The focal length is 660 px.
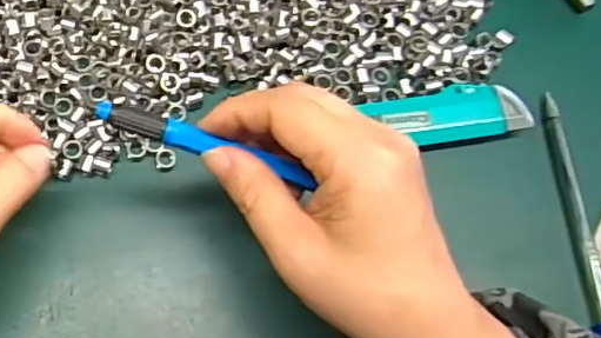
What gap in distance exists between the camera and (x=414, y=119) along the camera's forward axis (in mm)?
360

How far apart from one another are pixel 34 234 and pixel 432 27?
0.247m

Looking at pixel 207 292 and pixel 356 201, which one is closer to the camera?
pixel 356 201

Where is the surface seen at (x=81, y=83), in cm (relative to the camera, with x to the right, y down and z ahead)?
(-11.8, -4.6, 33.9)

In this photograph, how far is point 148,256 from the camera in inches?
12.84

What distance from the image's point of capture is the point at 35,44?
1.096ft

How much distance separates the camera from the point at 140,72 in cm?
34.0

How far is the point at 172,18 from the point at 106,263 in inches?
5.24

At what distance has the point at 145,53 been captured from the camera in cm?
34.6

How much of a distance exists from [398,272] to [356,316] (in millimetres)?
21

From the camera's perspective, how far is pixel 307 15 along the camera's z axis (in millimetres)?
374

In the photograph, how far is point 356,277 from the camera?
236 mm

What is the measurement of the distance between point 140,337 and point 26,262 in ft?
0.218

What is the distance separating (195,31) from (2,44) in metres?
0.106

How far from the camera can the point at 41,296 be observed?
308mm

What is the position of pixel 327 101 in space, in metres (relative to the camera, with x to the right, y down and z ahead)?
(0.009, -0.025, 0.251)

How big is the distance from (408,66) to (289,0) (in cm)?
7.5

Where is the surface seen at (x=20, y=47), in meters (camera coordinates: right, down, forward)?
(-0.150, -0.064, 0.330)

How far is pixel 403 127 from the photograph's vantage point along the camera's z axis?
360 millimetres
